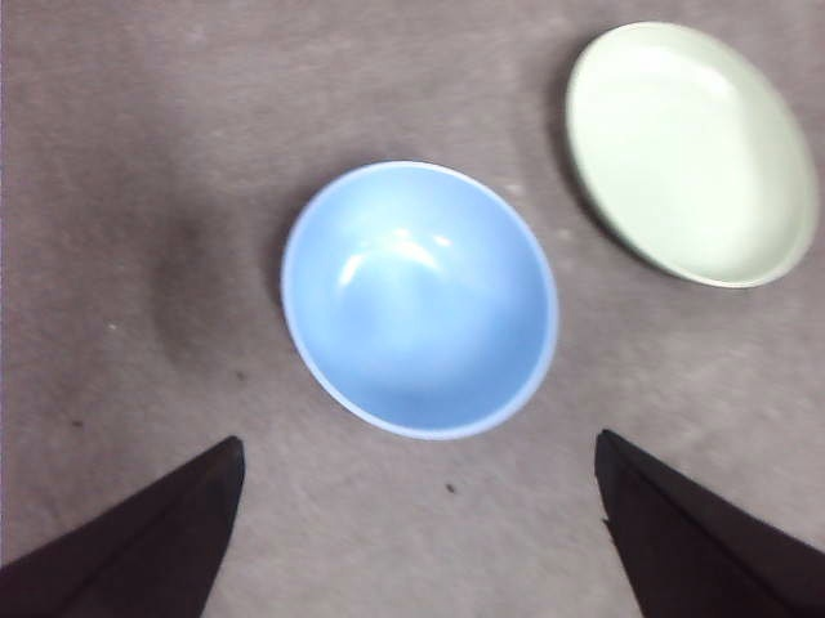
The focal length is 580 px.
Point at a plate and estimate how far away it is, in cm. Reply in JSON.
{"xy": [692, 152], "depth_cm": 42.9}
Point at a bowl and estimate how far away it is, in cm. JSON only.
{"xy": [420, 299], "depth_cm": 32.8}
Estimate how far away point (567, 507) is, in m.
0.331
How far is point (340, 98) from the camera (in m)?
0.355
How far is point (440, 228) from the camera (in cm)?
32.4
